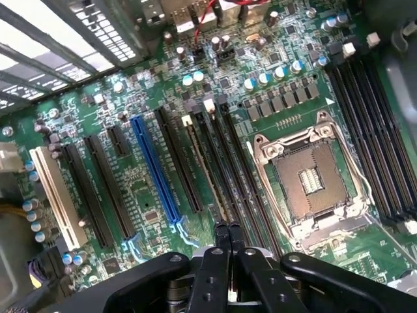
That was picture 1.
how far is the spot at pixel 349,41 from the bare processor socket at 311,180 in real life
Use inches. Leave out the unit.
4.6
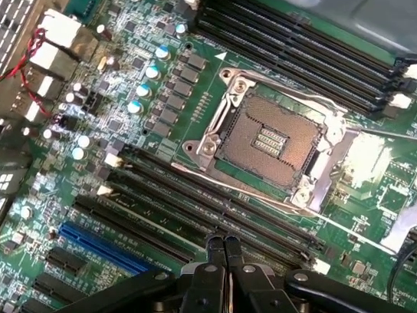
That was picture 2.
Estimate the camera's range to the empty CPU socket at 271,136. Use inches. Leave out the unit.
8.0
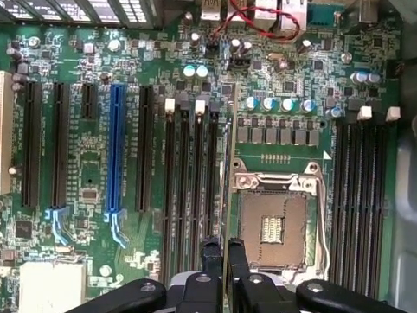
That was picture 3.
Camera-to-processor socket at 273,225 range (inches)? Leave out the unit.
9.8
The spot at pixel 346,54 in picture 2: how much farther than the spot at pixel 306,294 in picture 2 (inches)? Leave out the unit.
4.2
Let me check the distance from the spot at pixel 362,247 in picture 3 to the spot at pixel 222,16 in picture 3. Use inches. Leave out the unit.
7.6
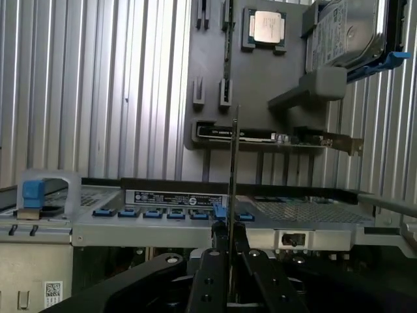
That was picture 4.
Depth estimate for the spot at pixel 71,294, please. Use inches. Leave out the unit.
7.7
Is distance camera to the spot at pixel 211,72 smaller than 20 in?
Yes
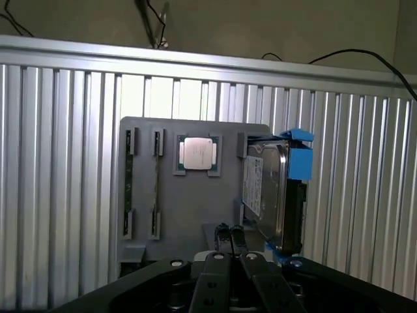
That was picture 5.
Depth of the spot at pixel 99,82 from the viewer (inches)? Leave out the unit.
13.5
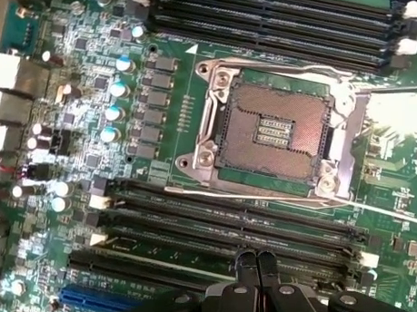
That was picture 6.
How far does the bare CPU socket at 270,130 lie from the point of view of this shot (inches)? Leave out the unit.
7.9
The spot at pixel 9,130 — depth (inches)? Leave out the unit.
8.1
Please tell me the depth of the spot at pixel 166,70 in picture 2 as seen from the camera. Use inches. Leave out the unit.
8.1
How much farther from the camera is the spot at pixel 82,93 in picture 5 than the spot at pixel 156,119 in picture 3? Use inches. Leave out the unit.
3.7
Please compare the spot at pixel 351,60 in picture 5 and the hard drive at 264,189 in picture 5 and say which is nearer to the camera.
hard drive at 264,189 in picture 5
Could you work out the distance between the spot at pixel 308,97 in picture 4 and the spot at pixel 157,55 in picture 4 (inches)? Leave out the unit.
8.3
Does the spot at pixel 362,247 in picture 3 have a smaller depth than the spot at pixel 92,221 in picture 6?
No
